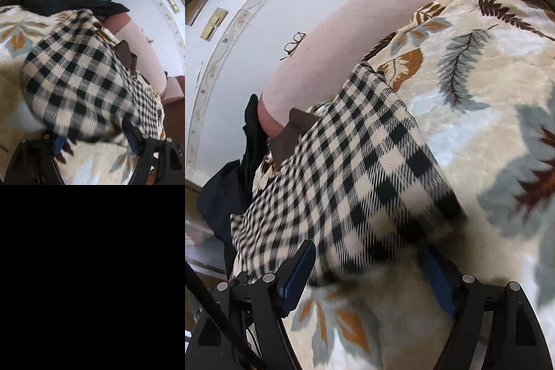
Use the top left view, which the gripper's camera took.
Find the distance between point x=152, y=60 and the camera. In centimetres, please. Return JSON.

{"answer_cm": 46.2}

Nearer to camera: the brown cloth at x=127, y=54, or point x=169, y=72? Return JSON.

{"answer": "brown cloth at x=127, y=54"}

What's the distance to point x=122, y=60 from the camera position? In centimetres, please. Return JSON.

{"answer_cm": 29.1}

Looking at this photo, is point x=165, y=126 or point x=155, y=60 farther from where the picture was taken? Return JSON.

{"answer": "point x=165, y=126"}

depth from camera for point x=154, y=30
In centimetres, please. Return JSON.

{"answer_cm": 44.7}

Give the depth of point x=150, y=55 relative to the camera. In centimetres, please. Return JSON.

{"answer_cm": 44.4}

